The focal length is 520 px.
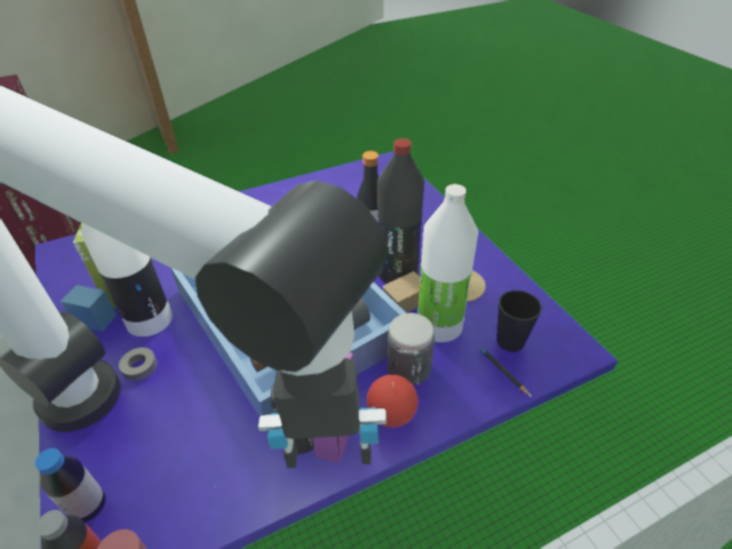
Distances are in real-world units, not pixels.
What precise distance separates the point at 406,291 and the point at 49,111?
0.699 m

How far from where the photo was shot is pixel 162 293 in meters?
0.999

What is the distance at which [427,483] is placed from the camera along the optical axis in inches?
69.01

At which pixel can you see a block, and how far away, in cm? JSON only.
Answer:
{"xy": [89, 307], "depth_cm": 97.2}

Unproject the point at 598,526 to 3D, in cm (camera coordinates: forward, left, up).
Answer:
(34.2, -15.3, -16.6)

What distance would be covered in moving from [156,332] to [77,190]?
2.168 feet

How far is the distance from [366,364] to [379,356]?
2.8 cm

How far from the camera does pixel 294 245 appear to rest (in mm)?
345

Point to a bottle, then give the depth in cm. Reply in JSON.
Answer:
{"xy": [70, 485], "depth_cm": 69.1}

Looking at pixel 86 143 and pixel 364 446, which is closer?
pixel 86 143

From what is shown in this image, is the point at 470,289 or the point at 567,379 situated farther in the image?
the point at 470,289

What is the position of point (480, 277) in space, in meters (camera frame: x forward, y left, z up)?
(1.110, -0.245, -0.006)

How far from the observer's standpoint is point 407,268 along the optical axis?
1067mm

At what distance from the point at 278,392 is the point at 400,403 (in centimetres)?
39.1

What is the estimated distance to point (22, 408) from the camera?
1.134 meters

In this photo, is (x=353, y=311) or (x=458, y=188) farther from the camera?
(x=353, y=311)

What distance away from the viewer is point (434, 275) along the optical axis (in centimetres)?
88.1

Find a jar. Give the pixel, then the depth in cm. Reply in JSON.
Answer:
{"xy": [411, 348], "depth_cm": 84.3}

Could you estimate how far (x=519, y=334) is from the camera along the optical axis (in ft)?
3.022

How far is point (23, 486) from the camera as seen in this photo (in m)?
1.013
